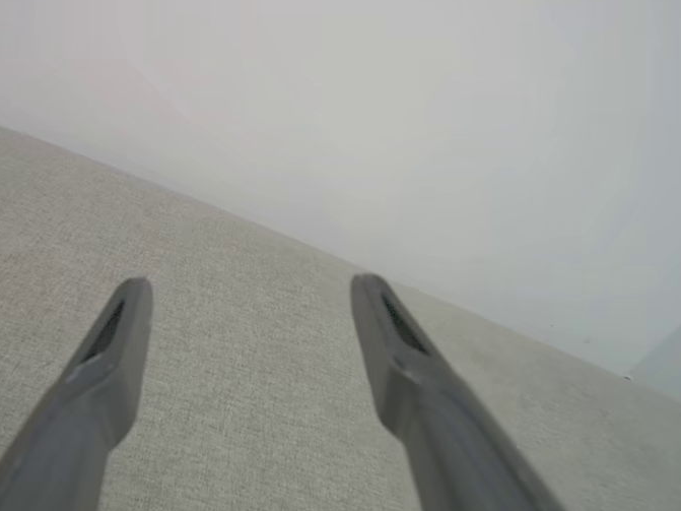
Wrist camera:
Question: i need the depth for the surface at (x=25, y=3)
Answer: 47.4cm

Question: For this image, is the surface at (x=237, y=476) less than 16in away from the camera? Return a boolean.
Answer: true

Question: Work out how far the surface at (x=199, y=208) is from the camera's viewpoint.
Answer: 45.7cm

